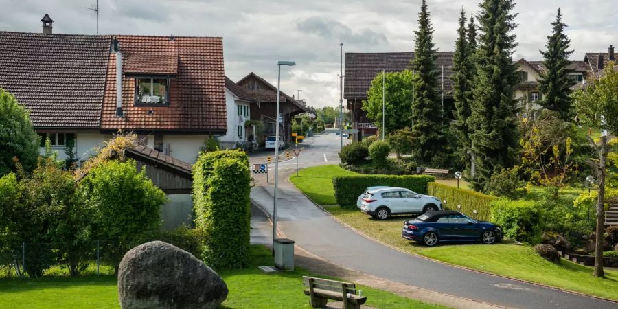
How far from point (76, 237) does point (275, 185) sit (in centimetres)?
735

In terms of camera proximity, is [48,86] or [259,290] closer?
[259,290]

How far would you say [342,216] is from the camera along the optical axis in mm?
36438

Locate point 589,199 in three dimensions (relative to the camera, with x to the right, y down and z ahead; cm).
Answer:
(1413, 227, 3409)

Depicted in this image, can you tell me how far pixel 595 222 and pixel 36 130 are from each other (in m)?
29.0

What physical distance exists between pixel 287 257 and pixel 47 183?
8.07 metres

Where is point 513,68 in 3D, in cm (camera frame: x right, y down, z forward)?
(1258, -531, 4169)

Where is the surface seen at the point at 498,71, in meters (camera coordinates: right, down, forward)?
(11.52, -5.02, 41.06)

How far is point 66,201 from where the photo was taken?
854 inches

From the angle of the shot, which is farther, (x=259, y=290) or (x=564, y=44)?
(x=564, y=44)

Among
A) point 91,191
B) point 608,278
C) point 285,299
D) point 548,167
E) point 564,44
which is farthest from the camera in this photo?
point 564,44

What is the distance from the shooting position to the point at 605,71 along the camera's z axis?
4162 centimetres

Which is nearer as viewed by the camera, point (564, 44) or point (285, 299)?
point (285, 299)

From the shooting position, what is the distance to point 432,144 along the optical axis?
55188 millimetres

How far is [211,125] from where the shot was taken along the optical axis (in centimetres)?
3488

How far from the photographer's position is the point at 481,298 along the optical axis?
1991 cm

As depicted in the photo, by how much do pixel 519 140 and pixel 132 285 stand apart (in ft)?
105

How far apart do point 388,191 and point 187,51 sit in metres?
14.0

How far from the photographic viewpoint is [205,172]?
2302 centimetres

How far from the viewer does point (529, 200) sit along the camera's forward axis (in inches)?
1361

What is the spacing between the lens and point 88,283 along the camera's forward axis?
1956 cm

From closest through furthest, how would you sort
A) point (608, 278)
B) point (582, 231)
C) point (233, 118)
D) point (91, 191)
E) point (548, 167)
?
point (91, 191) → point (608, 278) → point (582, 231) → point (548, 167) → point (233, 118)

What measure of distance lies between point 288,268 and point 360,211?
1636cm
